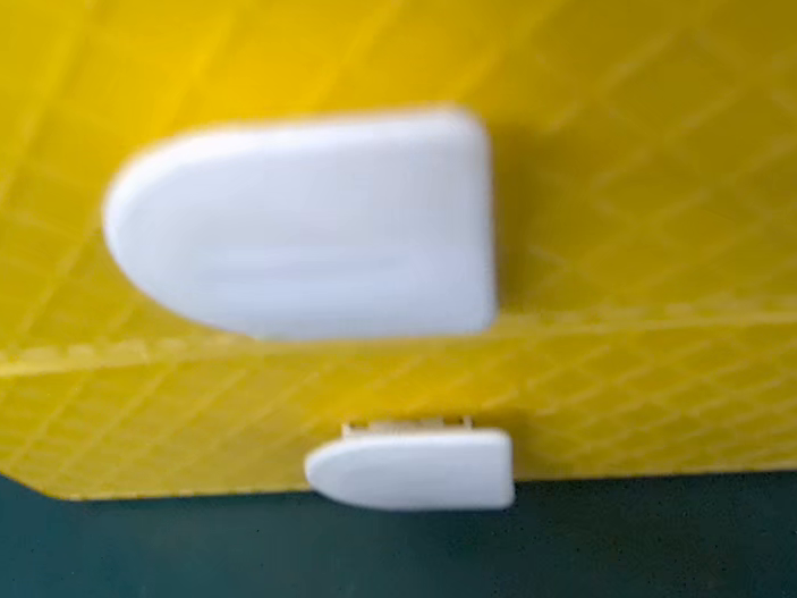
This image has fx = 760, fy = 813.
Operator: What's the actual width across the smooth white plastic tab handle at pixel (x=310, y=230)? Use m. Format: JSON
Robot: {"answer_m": 0.035}
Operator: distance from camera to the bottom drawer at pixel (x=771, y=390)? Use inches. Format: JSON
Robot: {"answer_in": 4.9}
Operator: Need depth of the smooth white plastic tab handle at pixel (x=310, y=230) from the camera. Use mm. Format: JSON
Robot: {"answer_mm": 68}
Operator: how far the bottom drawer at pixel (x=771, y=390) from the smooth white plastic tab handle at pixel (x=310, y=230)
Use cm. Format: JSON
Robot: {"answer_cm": 9.3}
